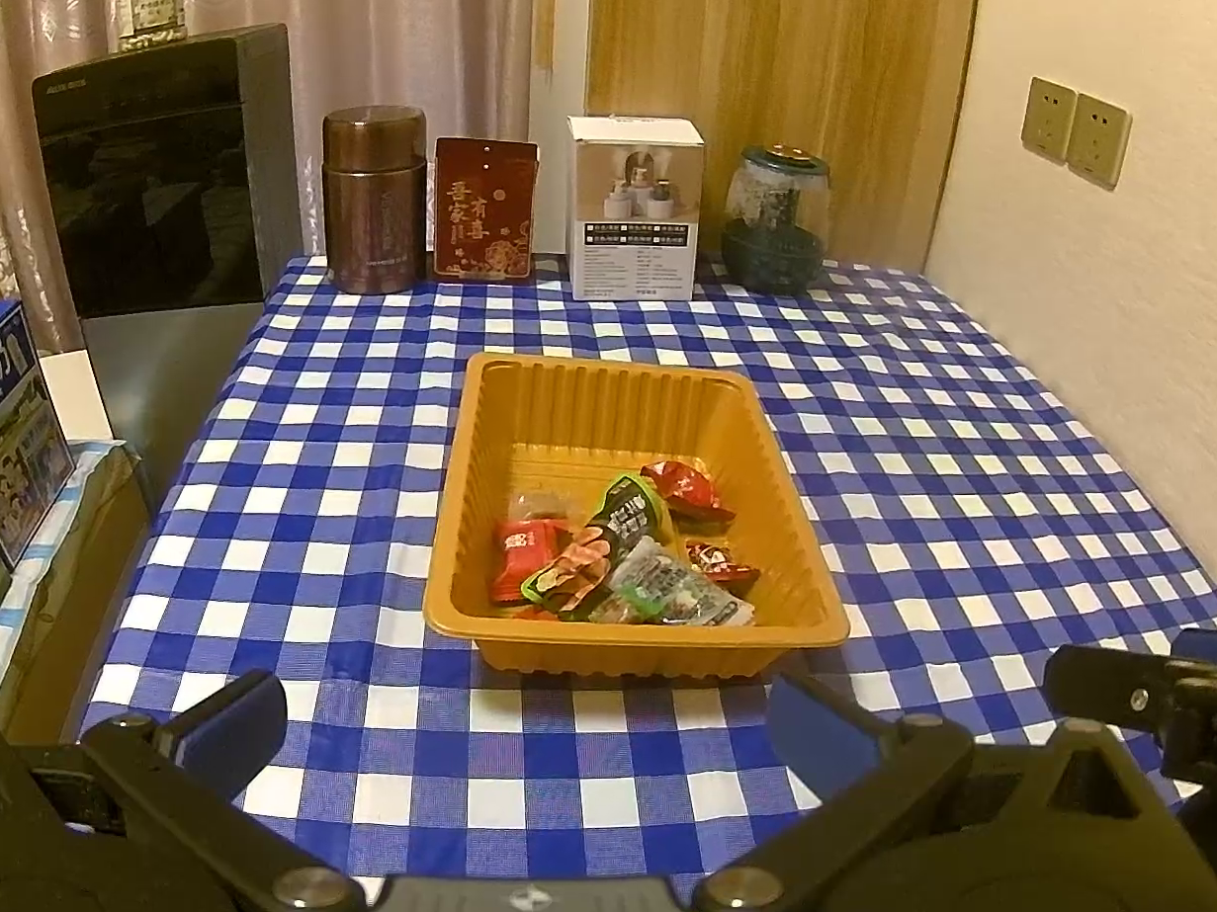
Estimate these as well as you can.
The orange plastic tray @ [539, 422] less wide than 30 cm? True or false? true
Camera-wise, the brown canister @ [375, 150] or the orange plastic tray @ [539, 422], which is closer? It's the orange plastic tray.
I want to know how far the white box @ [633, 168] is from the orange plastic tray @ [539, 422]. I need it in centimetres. approx 31.5 cm
